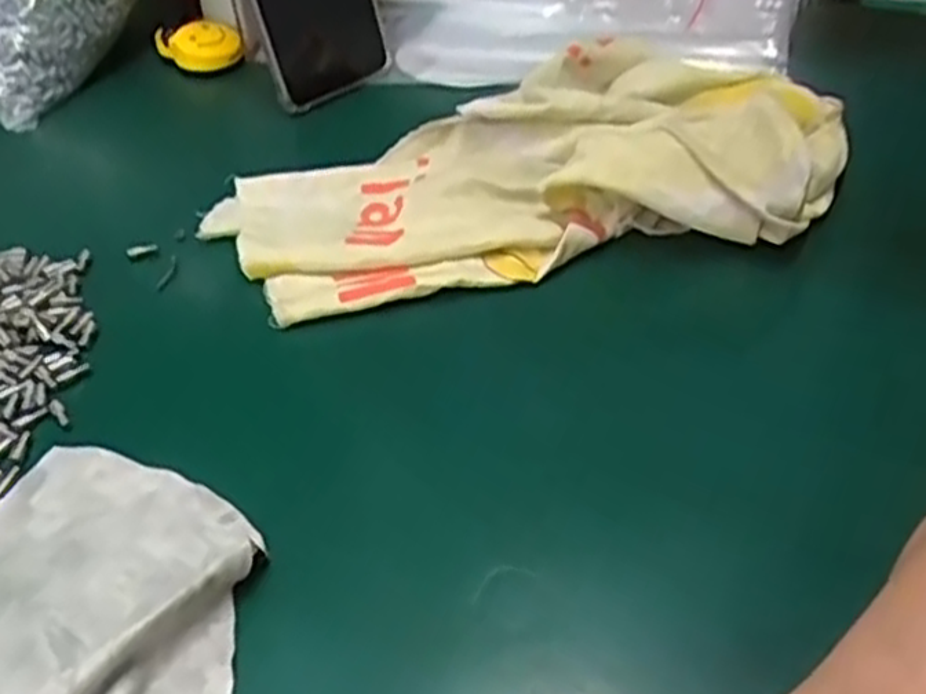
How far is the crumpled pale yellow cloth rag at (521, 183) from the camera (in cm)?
44.8
